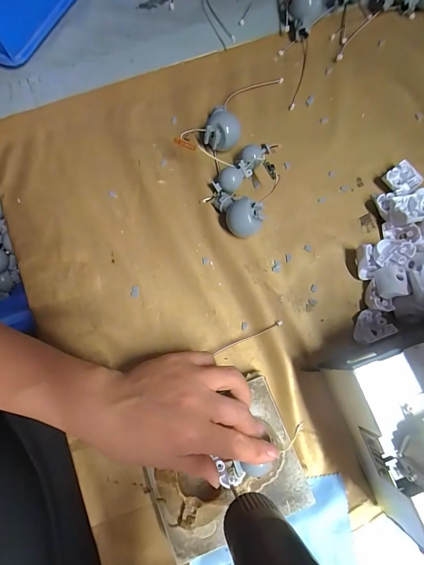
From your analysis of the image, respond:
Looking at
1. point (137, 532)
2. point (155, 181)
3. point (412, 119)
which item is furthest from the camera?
point (412, 119)

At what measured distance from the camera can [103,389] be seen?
0.223 metres

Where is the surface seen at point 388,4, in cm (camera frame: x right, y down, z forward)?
(22.6, -35.6, 40.7)

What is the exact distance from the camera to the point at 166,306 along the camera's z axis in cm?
30.8

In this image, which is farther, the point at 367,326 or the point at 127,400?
the point at 367,326

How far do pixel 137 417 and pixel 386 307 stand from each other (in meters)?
0.237

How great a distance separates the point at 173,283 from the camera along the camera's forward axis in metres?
0.314

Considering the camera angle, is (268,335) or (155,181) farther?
(155,181)

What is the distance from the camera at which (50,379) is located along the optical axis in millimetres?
222

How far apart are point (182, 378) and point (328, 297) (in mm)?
172

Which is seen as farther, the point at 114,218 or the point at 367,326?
the point at 114,218

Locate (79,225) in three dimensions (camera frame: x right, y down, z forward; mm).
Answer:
(-136, -58, 327)

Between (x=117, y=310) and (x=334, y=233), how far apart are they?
23.4 centimetres

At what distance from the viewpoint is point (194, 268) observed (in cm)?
31.7

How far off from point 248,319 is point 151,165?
0.199m

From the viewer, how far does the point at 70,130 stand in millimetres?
363

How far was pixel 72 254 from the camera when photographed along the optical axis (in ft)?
1.049

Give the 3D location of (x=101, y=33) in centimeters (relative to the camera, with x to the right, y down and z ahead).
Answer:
(-13.7, -30.8, 39.3)

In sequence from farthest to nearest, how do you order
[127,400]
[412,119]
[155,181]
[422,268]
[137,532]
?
[412,119]
[155,181]
[422,268]
[137,532]
[127,400]

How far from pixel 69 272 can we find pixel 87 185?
3.91 inches

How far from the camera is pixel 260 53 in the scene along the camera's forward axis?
0.388 m

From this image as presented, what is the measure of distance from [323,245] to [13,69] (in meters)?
0.421

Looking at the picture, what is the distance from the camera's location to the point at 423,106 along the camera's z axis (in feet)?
1.260
